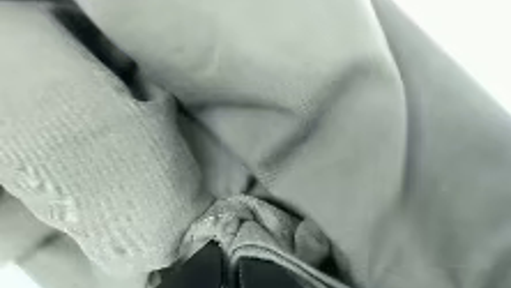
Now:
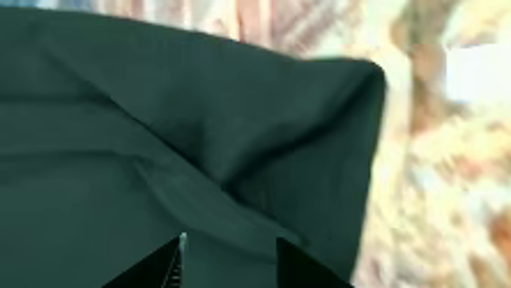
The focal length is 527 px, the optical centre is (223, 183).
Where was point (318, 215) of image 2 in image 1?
out of view
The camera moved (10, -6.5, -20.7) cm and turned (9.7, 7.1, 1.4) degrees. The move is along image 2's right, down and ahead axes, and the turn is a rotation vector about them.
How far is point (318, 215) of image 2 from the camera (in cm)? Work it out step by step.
Match in image 1: out of view, so can't triangulate
Estimated depth: about 30.7 cm
